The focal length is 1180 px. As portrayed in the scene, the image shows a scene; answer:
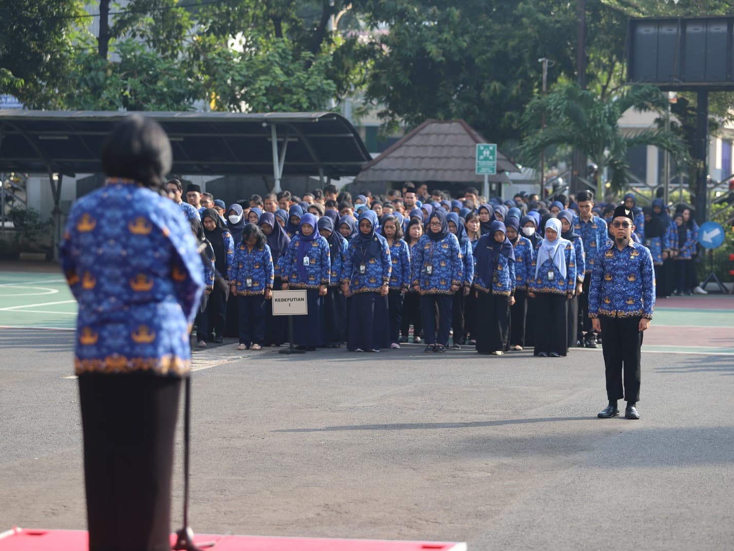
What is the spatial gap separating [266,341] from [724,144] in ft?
210

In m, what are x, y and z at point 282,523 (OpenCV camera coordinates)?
(-0.49, 1.45, 6.88)

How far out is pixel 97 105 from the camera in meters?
35.0

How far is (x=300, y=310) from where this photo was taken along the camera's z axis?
49.4ft

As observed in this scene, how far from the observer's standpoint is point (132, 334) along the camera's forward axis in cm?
460

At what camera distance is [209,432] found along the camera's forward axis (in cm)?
981

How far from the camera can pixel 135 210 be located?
183 inches

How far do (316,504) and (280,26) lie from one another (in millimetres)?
34367

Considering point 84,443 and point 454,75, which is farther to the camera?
point 454,75

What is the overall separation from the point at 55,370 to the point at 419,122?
2678 centimetres

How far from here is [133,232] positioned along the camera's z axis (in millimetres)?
4633

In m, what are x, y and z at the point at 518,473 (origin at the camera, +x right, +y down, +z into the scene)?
(1.07, 1.40, 8.35)

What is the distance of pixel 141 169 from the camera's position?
15.4 ft

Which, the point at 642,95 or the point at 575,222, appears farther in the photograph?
the point at 642,95

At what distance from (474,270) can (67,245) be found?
1171cm

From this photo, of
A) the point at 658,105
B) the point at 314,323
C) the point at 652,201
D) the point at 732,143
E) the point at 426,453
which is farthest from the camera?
the point at 732,143

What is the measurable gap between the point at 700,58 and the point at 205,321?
1522 centimetres

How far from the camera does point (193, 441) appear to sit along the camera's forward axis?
9432mm

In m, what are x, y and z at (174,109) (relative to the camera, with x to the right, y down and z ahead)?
(-5.78, -4.99, 35.42)

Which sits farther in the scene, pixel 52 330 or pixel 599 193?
pixel 599 193

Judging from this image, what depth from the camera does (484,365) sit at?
575 inches

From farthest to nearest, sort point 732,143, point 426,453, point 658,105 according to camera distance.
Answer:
point 732,143 → point 658,105 → point 426,453

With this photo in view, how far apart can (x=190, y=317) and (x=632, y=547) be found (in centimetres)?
296
